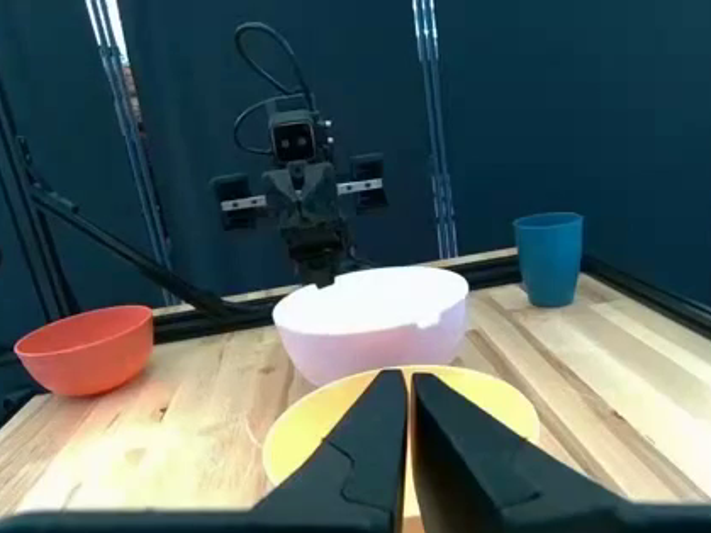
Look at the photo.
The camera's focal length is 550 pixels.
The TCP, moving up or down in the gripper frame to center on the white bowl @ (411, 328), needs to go 11.6 centimetres down.
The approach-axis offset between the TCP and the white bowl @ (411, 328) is 31.3 centimetres.
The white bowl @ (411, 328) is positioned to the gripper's right.
